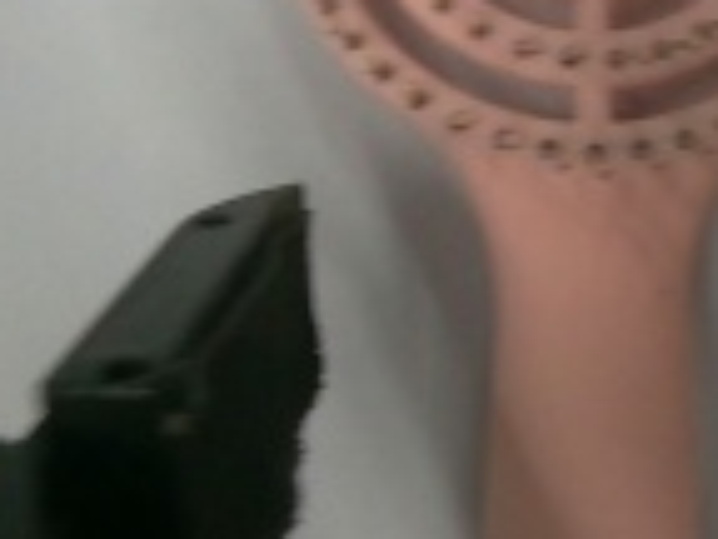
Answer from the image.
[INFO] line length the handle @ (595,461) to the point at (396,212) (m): 0.040
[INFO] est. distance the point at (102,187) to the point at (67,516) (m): 0.074
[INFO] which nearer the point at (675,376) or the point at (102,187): point at (675,376)
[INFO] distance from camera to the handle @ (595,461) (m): 0.117
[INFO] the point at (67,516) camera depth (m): 0.072
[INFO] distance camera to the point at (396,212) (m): 0.137
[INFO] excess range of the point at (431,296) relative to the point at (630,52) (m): 0.021
